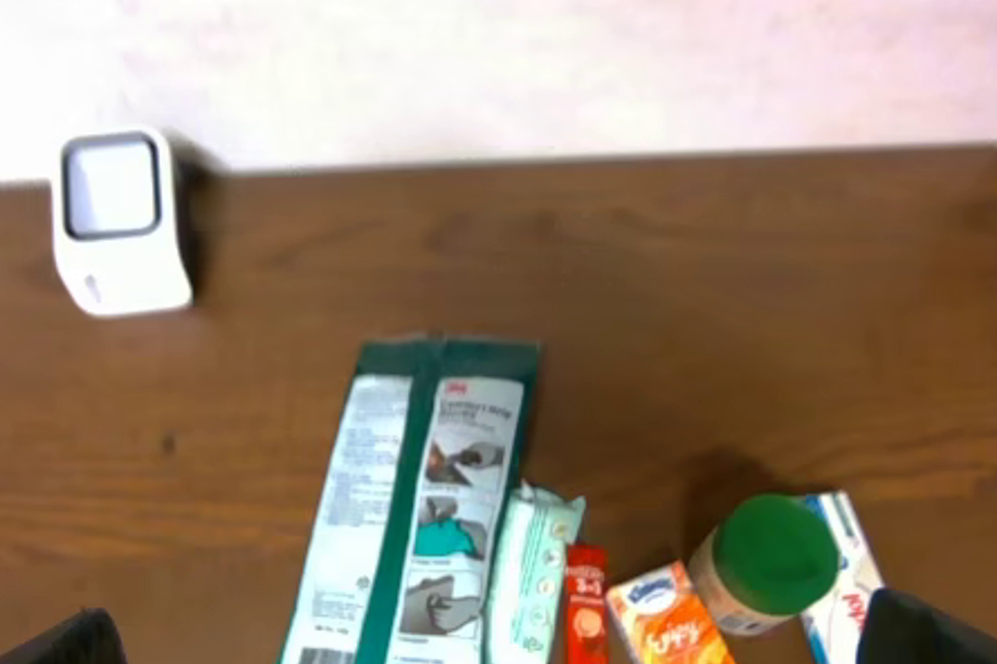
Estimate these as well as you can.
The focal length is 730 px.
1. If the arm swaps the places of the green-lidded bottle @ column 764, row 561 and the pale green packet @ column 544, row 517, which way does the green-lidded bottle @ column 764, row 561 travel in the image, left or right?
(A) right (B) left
(B)
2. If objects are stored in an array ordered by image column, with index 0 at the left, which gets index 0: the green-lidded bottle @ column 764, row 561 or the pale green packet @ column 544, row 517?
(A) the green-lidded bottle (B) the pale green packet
(B)
